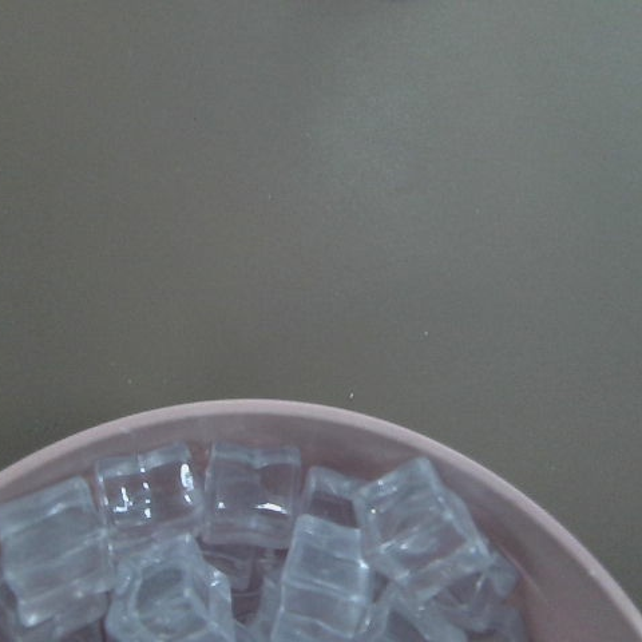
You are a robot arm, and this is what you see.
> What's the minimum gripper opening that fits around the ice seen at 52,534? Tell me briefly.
A grasp on the ice seen at 52,534 requires a jaw opening of about 0.023 meters.
